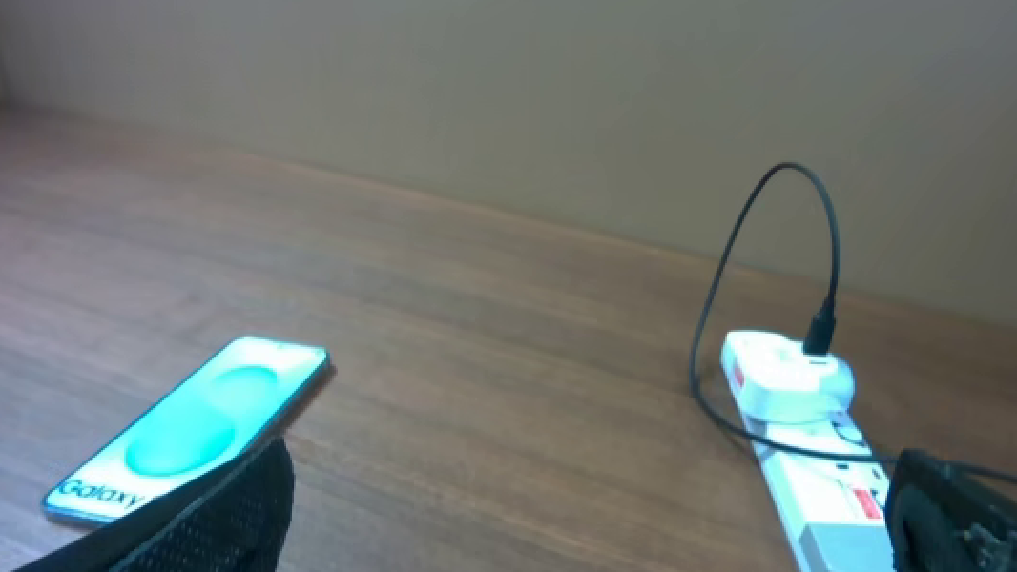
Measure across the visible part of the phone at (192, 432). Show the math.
Physical size ≈ 14.2 cm
Edge pixels: (86, 521), (299, 345)
Size in pixels = √((299 − 86)² + (521 − 345)²) = 276 px
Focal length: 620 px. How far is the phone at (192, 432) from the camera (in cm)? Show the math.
Distance = focal length × physical size ÷ size in pixels = 620 × 14.2 ÷ 276 = 31.9 cm
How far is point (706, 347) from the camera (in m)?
0.480
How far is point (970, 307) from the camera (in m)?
0.578
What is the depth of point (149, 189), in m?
0.625
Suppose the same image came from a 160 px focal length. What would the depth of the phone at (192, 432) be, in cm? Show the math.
Distance = focal length × physical size ÷ size in pixels = 160 × 14.2 ÷ 276 = 8.2 cm
